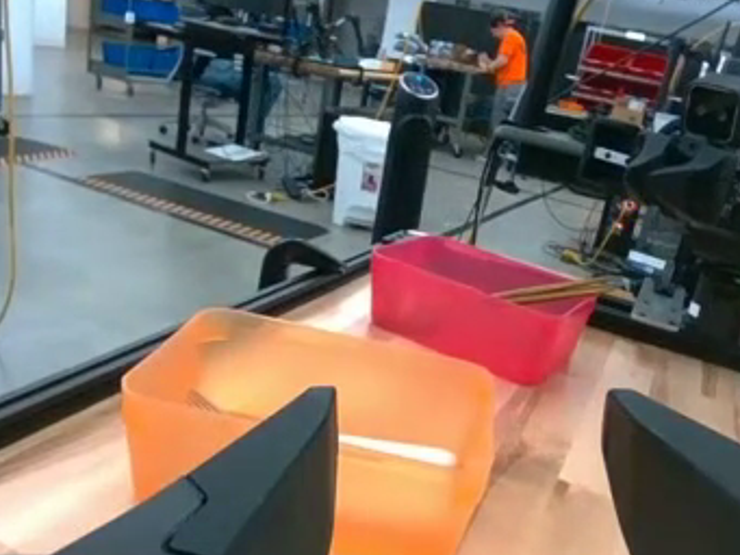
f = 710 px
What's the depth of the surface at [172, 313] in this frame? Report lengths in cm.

268 cm, roughly.

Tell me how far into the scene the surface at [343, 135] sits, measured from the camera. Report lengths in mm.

Maybe 3758 mm.

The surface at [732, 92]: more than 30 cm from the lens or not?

Yep

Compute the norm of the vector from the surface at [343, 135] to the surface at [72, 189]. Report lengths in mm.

Approximately 1493 mm.

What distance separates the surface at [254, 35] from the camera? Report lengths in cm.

I'd estimate 446 cm.

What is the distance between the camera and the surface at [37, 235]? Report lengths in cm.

318 cm from the camera.

